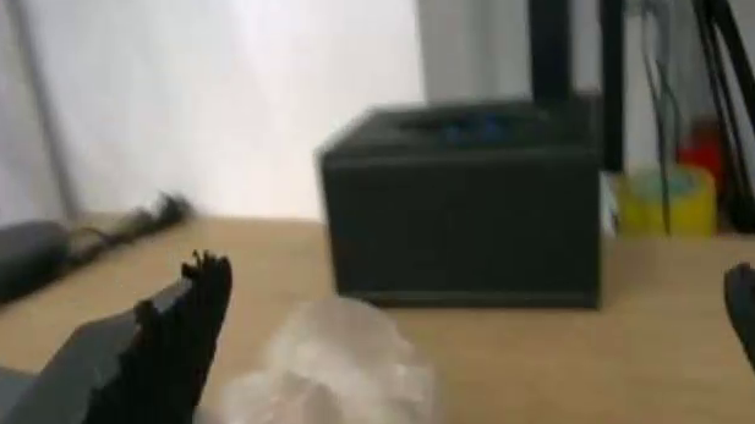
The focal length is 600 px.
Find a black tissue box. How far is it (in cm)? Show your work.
Pixel: (457, 203)
Edges: (324, 204), (598, 204)
Size in pixels = 598 - 324 = 274 px
Actual size ≈ 18.8 cm
Distance = focal length · actual size / size in pixels = 600 · 18.8 / 274 = 41.2 cm
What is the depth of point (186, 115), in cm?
69.9
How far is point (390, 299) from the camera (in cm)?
43.6
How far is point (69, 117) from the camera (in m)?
0.795
